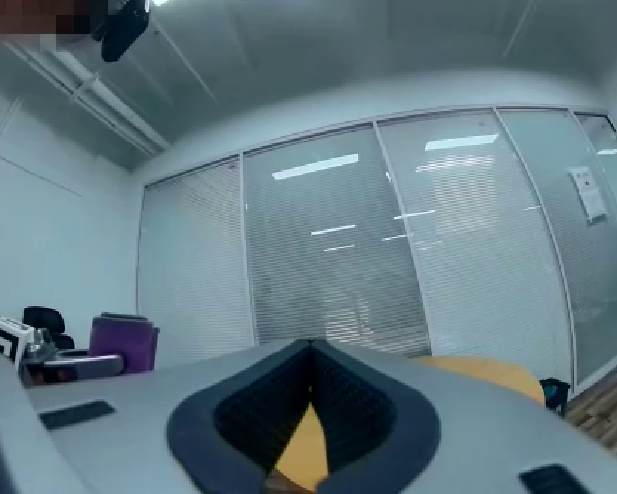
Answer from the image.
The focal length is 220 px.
From where the picture was taken, the spot at 136,151 is about 2.06 meters away.
The vector from the spot at 216,330 to the spot at 136,151 has a length of 2.19 meters.
The estimated depth of the spot at 216,330 from the camera is 1.45 meters.
As for the spot at 500,315 and the spot at 463,369, the farther away is the spot at 500,315.
The spot at 159,59 has a depth from the camera of 1.67 meters.
The z-distance from the camera to the spot at 481,141 is 1.33 meters.
